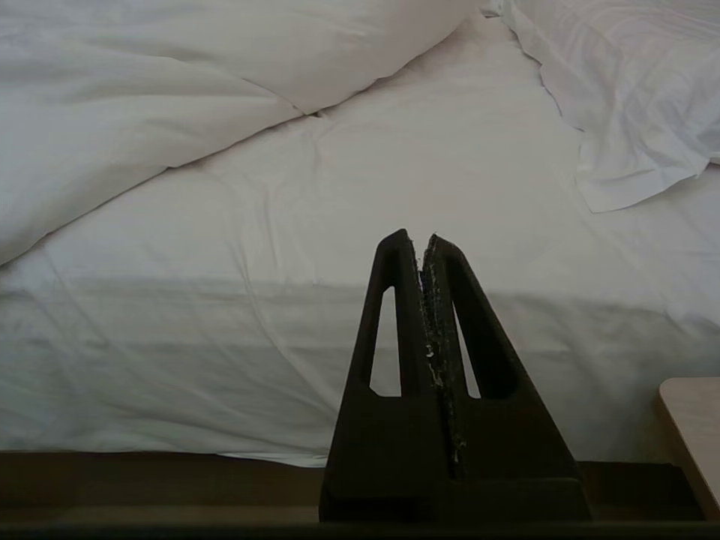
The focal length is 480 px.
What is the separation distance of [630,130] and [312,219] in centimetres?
31.6

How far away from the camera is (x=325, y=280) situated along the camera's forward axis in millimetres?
415

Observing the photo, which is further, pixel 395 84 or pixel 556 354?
pixel 395 84

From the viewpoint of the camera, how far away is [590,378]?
42.5 cm

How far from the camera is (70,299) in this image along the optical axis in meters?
0.44

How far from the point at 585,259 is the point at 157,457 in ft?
1.59

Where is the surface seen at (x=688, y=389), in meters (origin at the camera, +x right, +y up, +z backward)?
(0.262, -0.095, -0.369)

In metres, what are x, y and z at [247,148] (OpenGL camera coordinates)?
(-0.127, 0.138, -0.560)

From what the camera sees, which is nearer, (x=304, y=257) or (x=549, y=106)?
(x=304, y=257)

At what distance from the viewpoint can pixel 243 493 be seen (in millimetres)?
555

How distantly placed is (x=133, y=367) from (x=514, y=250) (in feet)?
1.19

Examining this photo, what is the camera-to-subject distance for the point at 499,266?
0.41 meters

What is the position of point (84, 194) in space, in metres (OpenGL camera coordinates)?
(-0.249, 0.069, -0.454)

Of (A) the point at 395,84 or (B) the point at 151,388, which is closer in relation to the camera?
(B) the point at 151,388

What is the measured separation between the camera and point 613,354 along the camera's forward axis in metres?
0.41

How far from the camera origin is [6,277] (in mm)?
438

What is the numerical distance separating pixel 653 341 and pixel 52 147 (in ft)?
1.84

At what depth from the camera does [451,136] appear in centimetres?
57.4

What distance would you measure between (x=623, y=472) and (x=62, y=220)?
0.59m

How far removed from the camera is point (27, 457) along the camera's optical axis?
0.55m

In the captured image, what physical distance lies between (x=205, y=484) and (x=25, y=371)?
0.711 feet
